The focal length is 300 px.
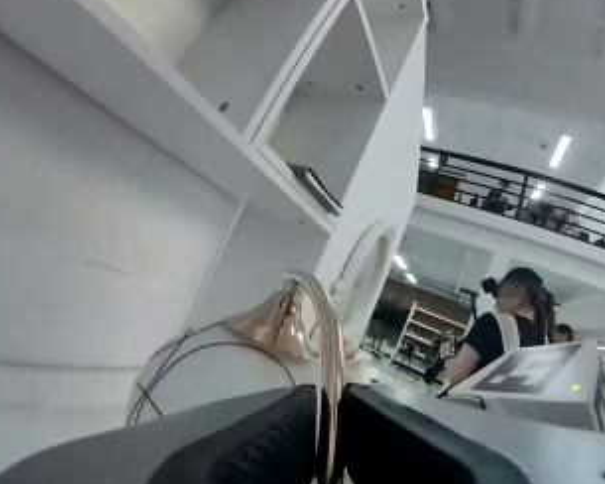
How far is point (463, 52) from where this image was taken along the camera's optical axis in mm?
3970

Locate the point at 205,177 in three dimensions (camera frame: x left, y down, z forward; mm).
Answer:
(199, -131, 593)

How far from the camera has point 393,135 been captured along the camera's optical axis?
1.416 metres

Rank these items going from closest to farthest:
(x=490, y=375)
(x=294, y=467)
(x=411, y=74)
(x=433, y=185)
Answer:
1. (x=294, y=467)
2. (x=490, y=375)
3. (x=411, y=74)
4. (x=433, y=185)

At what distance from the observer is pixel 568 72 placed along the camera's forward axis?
310.1 centimetres

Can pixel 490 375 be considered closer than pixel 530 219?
Yes

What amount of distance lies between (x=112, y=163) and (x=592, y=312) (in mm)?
6103

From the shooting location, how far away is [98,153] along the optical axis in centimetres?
41.0

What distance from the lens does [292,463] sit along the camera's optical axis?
0.082 meters

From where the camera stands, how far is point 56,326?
420mm

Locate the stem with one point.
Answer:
(328, 389)

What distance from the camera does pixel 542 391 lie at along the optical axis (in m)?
0.109

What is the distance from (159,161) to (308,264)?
0.339 meters

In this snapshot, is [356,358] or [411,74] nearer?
[411,74]

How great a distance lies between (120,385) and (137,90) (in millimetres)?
562

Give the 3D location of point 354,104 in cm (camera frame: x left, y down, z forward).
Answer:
(-11.4, -31.7, 63.8)

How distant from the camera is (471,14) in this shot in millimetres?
3536

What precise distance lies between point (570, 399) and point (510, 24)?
5.511 meters
